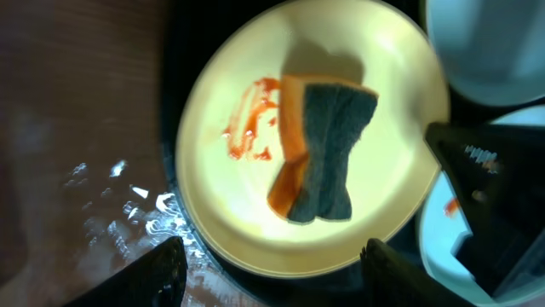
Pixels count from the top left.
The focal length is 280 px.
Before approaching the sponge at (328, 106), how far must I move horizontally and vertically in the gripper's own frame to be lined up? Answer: 30 millimetres to the right / 30 millimetres up
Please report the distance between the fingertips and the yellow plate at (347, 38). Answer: Around 138 millimetres
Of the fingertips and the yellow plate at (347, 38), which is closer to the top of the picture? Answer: The yellow plate at (347, 38)
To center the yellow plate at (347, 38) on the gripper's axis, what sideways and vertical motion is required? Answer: 46 millimetres to the right / 61 millimetres up
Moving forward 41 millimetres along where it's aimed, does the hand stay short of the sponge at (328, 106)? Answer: Yes
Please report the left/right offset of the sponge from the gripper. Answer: 30 millimetres to the right
